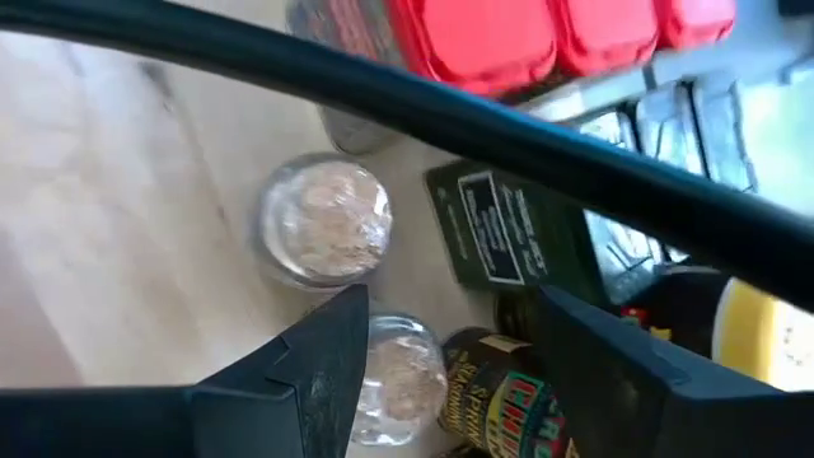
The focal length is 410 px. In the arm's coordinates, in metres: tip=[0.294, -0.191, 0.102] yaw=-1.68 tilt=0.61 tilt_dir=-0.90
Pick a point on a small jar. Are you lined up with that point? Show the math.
Small jar: pixel (323, 223)
Where the gripper would land, going straight down: (336, 278)
Gap right in the picture ≈ -0.021 m
Gap up in the picture ≈ 0.024 m
Picture right, in the arm's axes = (cos(yaw), sin(yaw)) = (cos(-1.68), sin(-1.68)) = (-0.109, -0.994)
Picture up, in the arm's axes = (-sin(yaw), cos(yaw)) = (0.994, -0.109)
Move = gap right × picture right + gap up × picture up = -0.021 × (-0.109, -0.994) + 0.024 × (0.994, -0.109) = (0.026, 0.018) m
New position = tip + move = (0.294, -0.191) + (0.026, 0.018) = (0.320, -0.173) m
Length of the move = √(0.026² + 0.018²) = 0.032 m
Lined up (within 0.02 m)? 0.032 ≥ 0.02, so no
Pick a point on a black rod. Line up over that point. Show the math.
Black rod: pixel (753, 239)
Where the gripper would land, going straight down: (336, 278)
Gap right in the picture ≈ -0.006 m, after correcting for the viewing angle (in raw pixels, the point is right of the landing spot)
Gap up in the picture ≈ 0.014 m
Picture right, in the arm's axes = (cos(yaw), sin(yaw)) = (cos(-1.68), sin(-1.68)) = (-0.109, -0.994)
Picture up, in the arm's axes = (-sin(yaw), cos(yaw)) = (0.994, -0.109)
Move = gap right × picture right + gap up × picture up = -0.006 × (-0.109, -0.994) + 0.014 × (0.994, -0.109) = (0.015, 0.004) m
New position = tip + move = (0.294, -0.191) + (0.015, 0.004) = (0.309, -0.187) m
Length of the move = √(0.015² + 0.004²) = 0.016 m
Already lined up (within 0.02 m)? 0.016 < 0.02, so yes
